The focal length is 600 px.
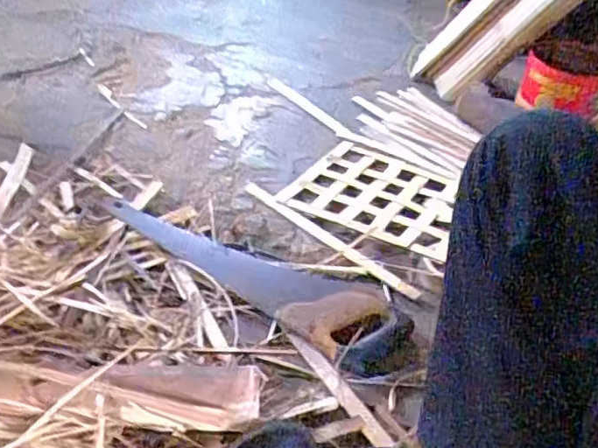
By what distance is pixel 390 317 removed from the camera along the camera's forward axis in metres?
0.779

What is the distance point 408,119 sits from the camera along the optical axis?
1.156 meters

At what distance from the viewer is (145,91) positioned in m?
1.202

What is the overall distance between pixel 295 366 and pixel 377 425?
123 mm

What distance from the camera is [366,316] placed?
76.8 centimetres

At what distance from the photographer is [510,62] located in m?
1.120

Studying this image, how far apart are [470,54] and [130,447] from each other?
3.009 ft

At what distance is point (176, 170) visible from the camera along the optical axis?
3.328 ft

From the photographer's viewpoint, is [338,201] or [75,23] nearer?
[338,201]

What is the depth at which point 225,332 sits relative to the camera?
76.3 centimetres

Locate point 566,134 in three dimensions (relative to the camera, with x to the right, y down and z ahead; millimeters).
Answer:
(497, -166, 1101)

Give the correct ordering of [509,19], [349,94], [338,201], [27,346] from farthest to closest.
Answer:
[349,94]
[509,19]
[338,201]
[27,346]

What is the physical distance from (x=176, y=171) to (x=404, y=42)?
0.646 m

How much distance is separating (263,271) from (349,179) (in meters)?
0.246

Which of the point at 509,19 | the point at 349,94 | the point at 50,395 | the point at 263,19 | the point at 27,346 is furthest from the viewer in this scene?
the point at 263,19

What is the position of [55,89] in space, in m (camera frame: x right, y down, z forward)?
(-0.475, -0.262, 1.182)

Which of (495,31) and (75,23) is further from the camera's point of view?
(75,23)

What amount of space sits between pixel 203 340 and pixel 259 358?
0.072 m

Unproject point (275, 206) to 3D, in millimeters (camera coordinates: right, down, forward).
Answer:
(-38, -29, 960)

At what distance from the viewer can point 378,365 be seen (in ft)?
2.387

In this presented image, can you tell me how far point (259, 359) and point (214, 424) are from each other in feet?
0.446

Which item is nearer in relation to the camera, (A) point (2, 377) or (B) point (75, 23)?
(A) point (2, 377)

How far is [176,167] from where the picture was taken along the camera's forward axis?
1.020 m
